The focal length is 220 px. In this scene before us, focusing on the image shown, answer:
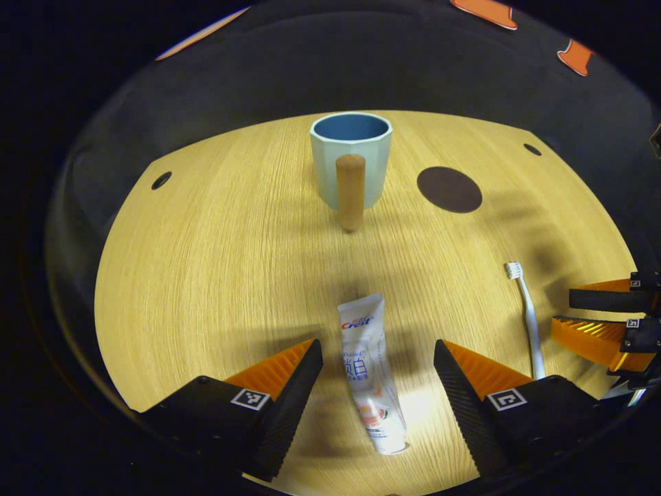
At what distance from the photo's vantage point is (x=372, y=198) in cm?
23.1

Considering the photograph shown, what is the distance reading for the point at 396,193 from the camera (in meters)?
0.250

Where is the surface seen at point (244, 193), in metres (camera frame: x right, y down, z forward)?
(-0.122, -0.083, 0.281)

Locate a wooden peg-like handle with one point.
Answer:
(351,162)

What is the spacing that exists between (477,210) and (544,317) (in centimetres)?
17.3

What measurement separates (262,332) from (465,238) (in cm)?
23.3

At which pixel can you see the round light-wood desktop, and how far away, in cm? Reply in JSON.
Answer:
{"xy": [223, 275], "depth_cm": 21.7}

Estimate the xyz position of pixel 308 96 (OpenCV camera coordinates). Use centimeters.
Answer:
(-6.8, -36.6, 36.9)

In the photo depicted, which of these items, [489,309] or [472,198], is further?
[472,198]

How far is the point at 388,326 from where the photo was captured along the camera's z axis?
6.76 inches

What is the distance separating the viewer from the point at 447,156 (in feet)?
0.947

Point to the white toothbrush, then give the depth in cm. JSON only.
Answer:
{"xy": [529, 320], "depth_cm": 14.1}

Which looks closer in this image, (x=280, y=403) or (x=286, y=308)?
(x=280, y=403)

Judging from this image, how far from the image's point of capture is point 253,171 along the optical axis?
309 mm

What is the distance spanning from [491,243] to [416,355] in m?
0.163

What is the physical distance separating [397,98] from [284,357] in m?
0.548

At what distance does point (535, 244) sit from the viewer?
0.190 meters

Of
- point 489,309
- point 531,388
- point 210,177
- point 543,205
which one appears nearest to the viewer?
point 531,388

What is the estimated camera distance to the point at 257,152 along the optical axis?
341 mm

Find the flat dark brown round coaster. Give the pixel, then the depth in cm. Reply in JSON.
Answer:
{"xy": [449, 189], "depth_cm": 24.6}

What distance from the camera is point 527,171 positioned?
0.268 metres
